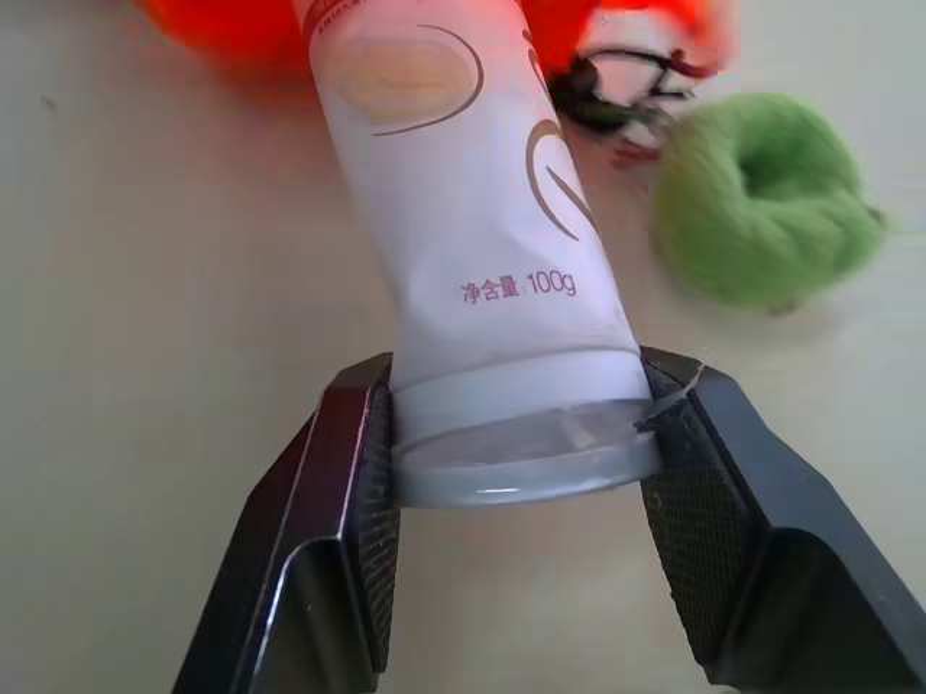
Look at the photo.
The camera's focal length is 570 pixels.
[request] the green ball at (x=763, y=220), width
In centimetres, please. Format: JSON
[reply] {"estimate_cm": 5.0}
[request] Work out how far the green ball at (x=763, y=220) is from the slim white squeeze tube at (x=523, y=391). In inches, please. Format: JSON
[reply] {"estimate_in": 3.4}
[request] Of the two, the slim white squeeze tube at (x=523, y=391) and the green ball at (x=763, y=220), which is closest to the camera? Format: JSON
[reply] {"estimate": "slim white squeeze tube"}
